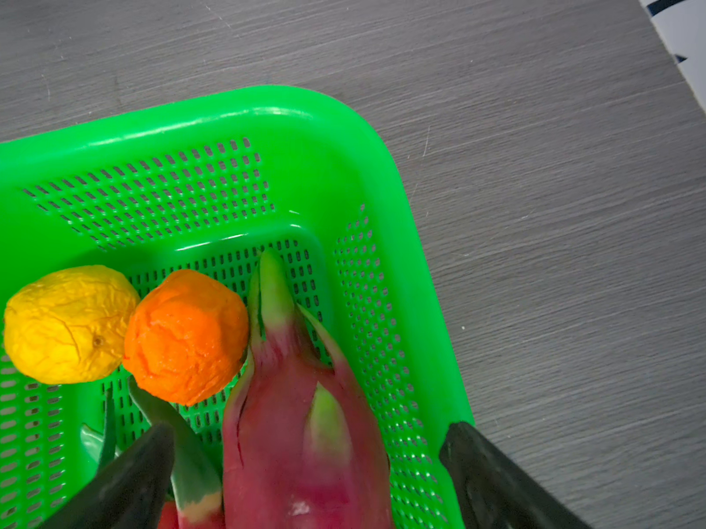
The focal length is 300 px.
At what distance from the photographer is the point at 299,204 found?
21.3 cm

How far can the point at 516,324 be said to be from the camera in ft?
0.771

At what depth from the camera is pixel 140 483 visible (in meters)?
0.071

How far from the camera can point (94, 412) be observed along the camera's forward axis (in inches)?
7.56

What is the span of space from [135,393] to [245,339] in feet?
0.266

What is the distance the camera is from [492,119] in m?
0.267

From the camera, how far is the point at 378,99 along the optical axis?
0.864ft

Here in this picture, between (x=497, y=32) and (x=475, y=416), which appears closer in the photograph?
(x=475, y=416)

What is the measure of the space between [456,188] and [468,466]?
206mm

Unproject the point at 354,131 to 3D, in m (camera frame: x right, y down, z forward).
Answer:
(0.000, -0.061, 0.146)

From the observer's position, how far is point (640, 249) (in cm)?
25.3

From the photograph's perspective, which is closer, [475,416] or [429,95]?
[475,416]

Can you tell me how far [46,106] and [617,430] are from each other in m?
0.520

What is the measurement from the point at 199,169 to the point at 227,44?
0.564ft

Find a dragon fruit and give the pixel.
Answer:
(302, 440)

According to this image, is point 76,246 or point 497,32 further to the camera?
point 497,32

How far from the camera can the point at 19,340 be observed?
0.143 metres

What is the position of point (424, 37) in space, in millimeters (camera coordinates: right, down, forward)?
(63, -192, 279)
